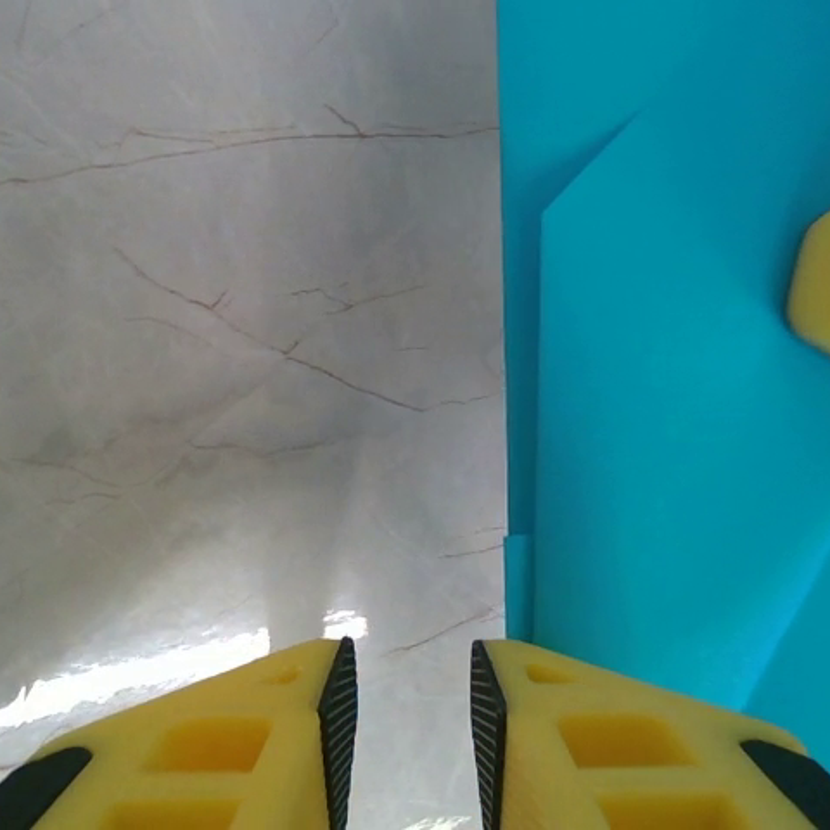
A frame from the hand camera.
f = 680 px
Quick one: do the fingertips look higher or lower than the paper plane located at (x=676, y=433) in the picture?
Lower.
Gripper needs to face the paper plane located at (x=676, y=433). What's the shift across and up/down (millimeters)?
Right 35 millimetres and up 31 millimetres.
